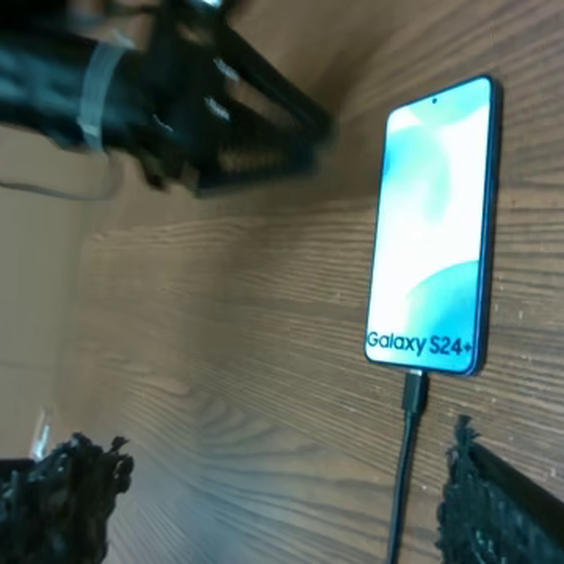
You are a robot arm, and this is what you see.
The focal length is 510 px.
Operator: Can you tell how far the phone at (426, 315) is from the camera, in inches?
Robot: Roughly 10.7 inches.
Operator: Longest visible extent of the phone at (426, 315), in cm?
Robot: That's around 15.9 centimeters.
